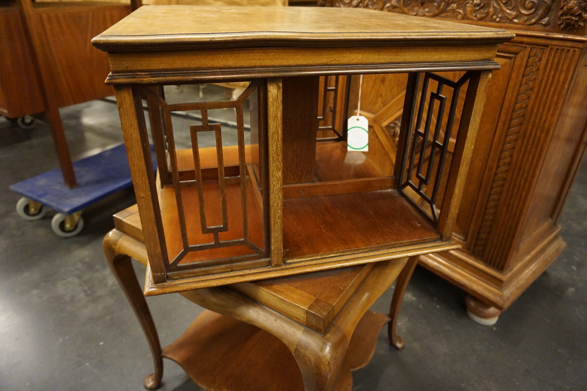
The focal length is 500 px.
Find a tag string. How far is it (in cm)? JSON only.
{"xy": [359, 96], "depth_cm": 78.0}
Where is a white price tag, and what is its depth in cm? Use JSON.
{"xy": [357, 133], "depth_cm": 75.4}
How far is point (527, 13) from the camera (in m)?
0.752
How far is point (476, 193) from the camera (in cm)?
90.7
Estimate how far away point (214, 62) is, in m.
0.435
